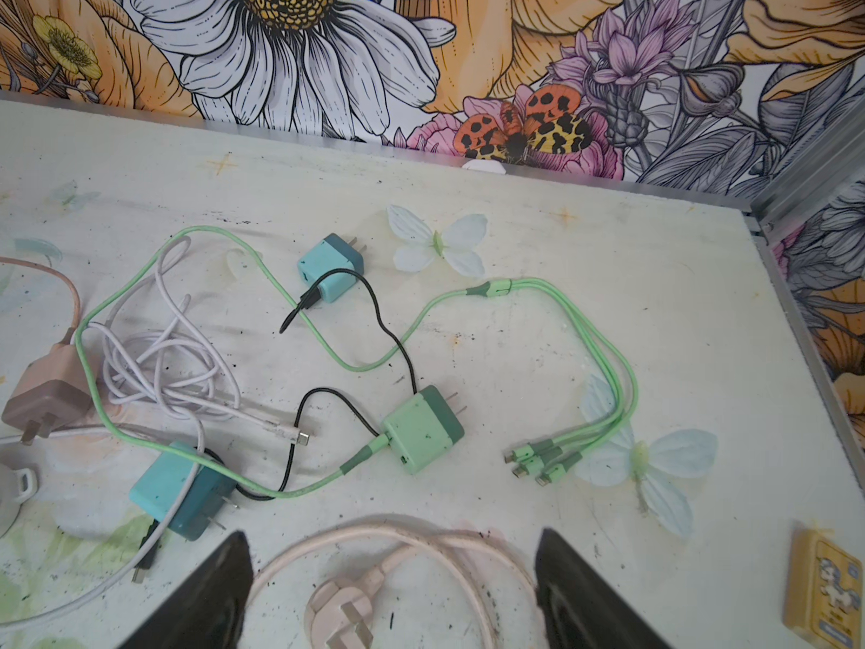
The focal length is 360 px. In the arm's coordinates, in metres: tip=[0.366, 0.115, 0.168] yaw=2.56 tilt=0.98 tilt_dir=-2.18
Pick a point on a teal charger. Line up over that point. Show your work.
Teal charger: at (332, 255)
Spot straight below the gripper: (380, 556)
Error right in the picture ≈ -0.044 m
Error up in the picture ≈ 0.212 m
Picture right, in the arm's axes = (cos(yaw), sin(yaw)) = (cos(2.56), sin(2.56)) = (-0.836, 0.549)
Picture up, in the arm's axes = (-sin(yaw), cos(yaw)) = (-0.549, -0.836)
Move = error right × picture right + error up × picture up = -0.044 × (-0.836, 0.549) + 0.212 × (-0.549, -0.836) = (-0.080, -0.201) m
New position = tip + move = (0.366, 0.115) + (-0.080, -0.201) = (0.286, -0.086) m
Distance to move = √((-0.080)² + (-0.201)²) = 0.216 m
Lined up before moving (within 0.02 m)? 0.216 ≥ 0.02, so no
